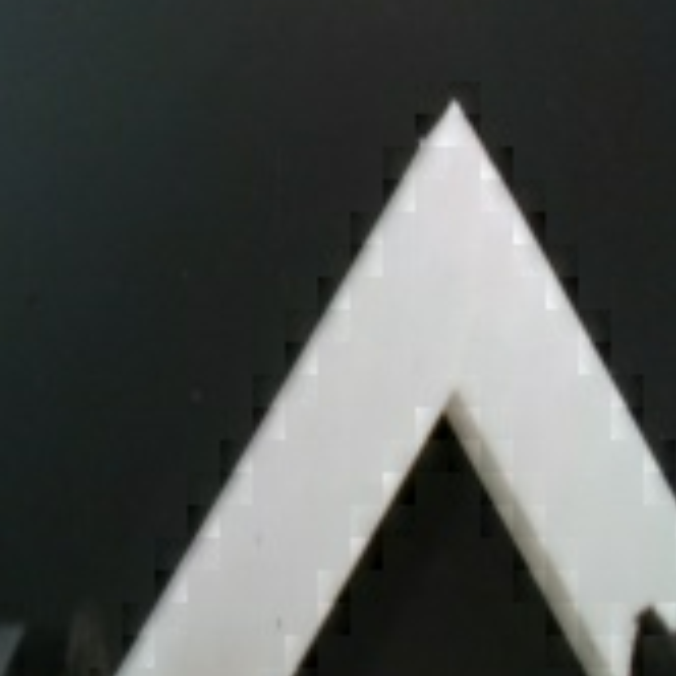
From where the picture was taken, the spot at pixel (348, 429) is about 0.112 m away.
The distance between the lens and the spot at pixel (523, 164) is 0.144 m.
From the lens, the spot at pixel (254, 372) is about 0.141 m away.
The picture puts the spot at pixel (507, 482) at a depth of 0.115 m.
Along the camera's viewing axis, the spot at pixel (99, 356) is 0.139 m out.
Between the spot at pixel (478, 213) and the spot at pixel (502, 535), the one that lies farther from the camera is the spot at pixel (502, 535).
